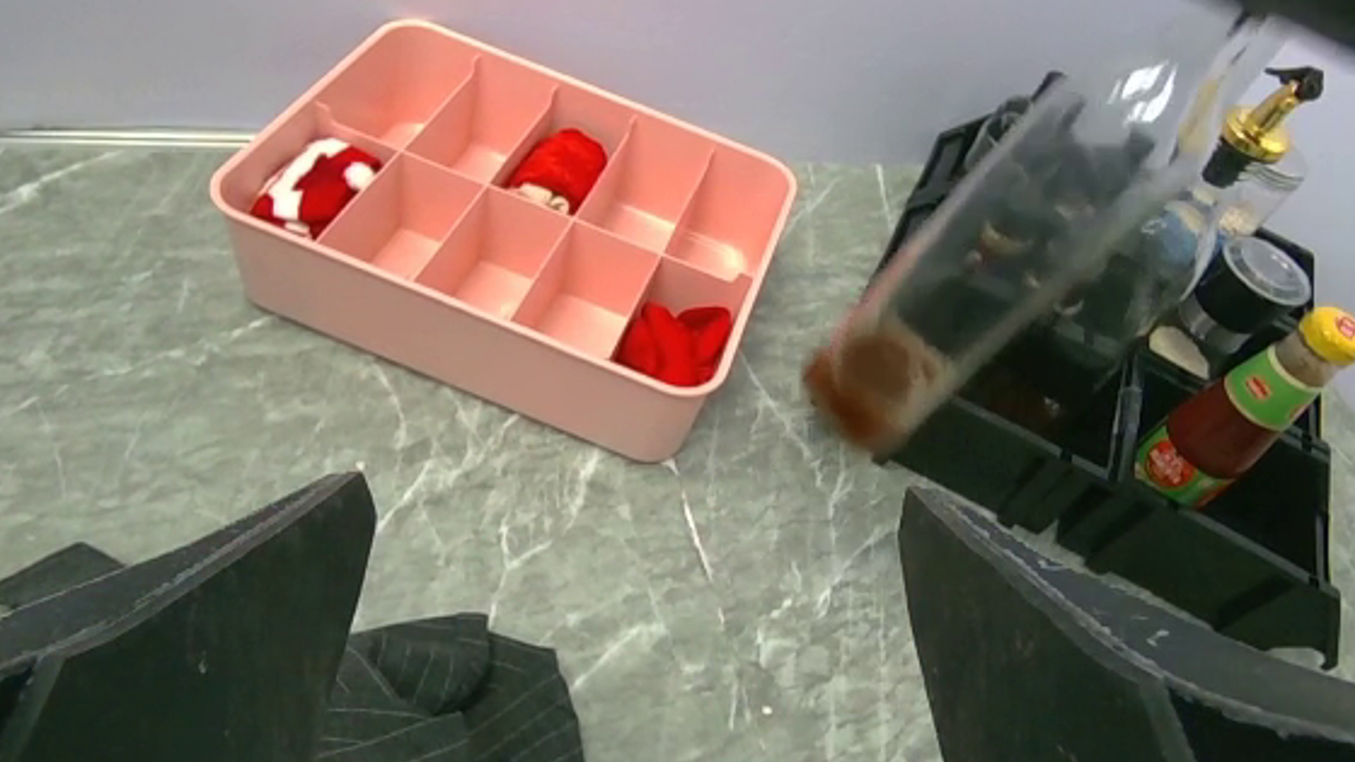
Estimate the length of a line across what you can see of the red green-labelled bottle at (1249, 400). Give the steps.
Actual span: about 4.3 cm
Opposite edges: (1226, 375), (1282, 435)
Apparent span = sqrt((1282 - 1226)^2 + (435 - 375)^2) = 82 px
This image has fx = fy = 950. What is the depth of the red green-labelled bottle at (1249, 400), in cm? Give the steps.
Distance from the camera = focal length * actual span / apparent span = 950 * 4.3 / 82 = 49.8 cm
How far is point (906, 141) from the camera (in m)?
0.832
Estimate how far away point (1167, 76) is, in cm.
31.4
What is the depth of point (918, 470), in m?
0.616
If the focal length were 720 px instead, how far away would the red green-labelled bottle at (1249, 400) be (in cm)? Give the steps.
Distance from the camera = focal length * actual span / apparent span = 720 * 4.3 / 82 = 37.8 cm
